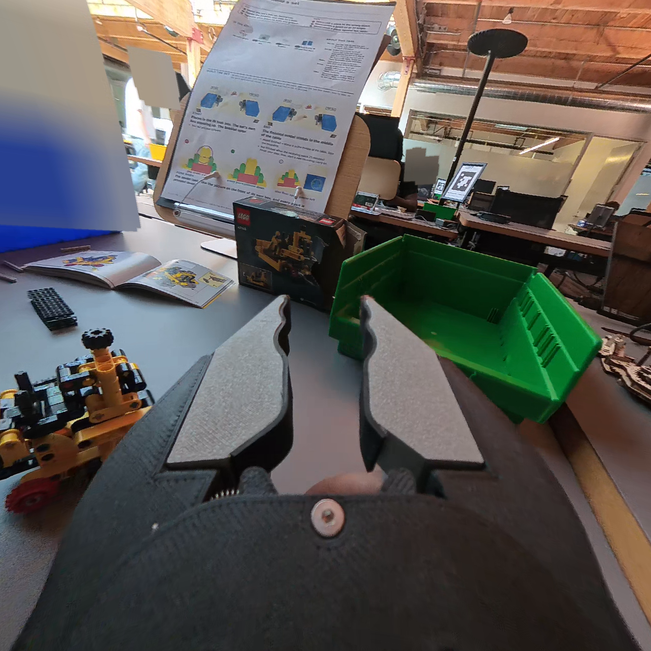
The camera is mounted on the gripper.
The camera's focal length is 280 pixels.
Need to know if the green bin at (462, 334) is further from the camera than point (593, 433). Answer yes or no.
Yes
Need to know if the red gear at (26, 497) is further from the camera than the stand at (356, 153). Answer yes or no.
No
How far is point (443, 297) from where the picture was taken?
49.4 centimeters
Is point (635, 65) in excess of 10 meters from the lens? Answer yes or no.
No
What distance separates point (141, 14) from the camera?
497.7 centimeters
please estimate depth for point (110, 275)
35.8 centimeters
